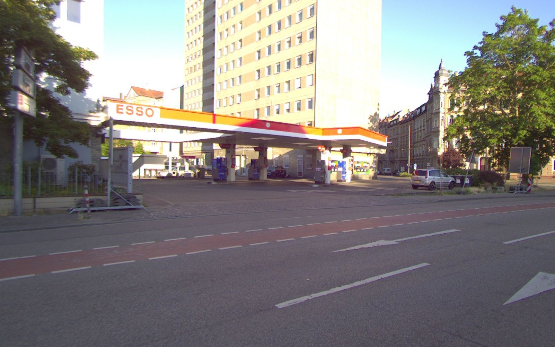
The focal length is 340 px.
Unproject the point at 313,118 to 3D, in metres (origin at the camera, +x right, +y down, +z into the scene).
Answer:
(4.36, -6.38, 41.25)

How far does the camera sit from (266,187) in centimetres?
2384

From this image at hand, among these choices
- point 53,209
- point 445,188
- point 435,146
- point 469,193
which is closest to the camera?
point 53,209

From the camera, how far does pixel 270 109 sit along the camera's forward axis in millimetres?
47762

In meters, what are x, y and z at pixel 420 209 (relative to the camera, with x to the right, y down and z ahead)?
(5.93, 1.44, 13.97)

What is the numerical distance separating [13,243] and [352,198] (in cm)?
1396

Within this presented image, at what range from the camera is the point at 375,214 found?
12.2 metres

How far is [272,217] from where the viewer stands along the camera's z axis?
1114 centimetres

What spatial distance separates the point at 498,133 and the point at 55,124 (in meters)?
33.3

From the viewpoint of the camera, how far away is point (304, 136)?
87.6 ft

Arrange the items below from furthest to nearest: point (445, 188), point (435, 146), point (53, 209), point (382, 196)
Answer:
1. point (435, 146)
2. point (445, 188)
3. point (382, 196)
4. point (53, 209)

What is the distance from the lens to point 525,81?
31912 mm

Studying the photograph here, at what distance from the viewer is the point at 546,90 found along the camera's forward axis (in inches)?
1091

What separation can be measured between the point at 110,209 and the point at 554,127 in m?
36.1

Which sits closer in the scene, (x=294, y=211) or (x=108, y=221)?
(x=108, y=221)

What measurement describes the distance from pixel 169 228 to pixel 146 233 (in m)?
0.71

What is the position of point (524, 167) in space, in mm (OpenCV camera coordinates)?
(19338, -445, 26070)

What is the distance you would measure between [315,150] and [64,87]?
2967 centimetres

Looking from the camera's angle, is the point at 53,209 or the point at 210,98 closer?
the point at 53,209

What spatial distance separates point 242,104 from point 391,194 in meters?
37.0

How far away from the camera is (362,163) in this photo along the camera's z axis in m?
46.5

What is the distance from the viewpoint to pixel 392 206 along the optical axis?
15.3 m

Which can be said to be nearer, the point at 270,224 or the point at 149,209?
the point at 270,224
